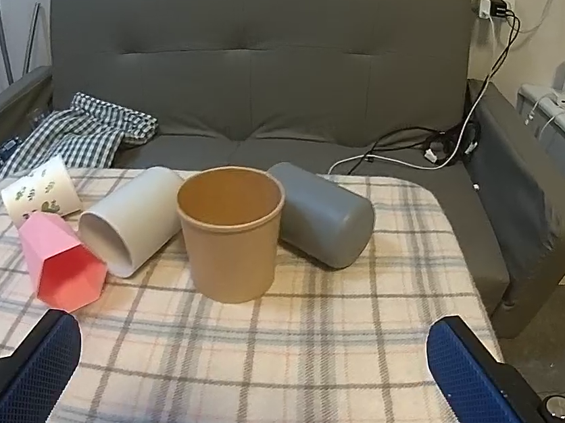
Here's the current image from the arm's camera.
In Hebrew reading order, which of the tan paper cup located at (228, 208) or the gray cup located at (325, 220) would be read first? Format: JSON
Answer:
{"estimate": "the gray cup"}
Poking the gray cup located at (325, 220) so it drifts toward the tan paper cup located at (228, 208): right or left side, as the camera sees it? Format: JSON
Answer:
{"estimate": "right"}
